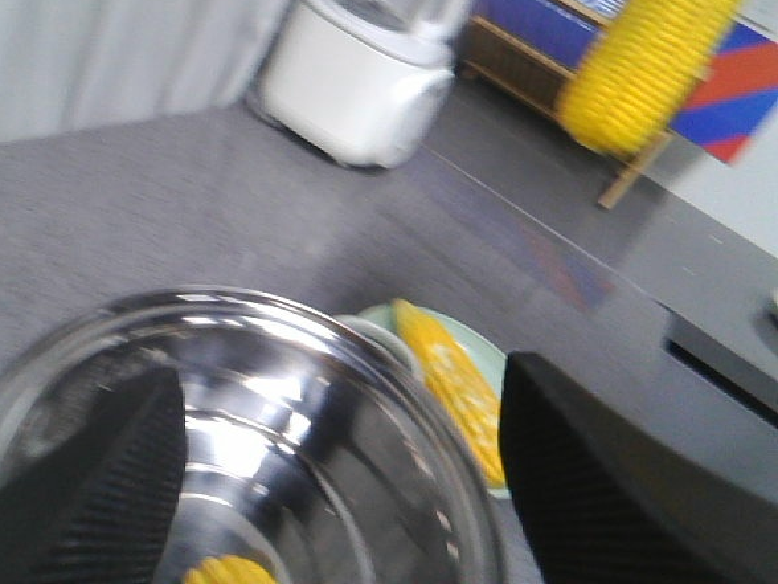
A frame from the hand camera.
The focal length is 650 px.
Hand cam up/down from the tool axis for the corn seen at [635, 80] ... up
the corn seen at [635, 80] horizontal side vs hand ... right
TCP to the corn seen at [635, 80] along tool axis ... 236 mm
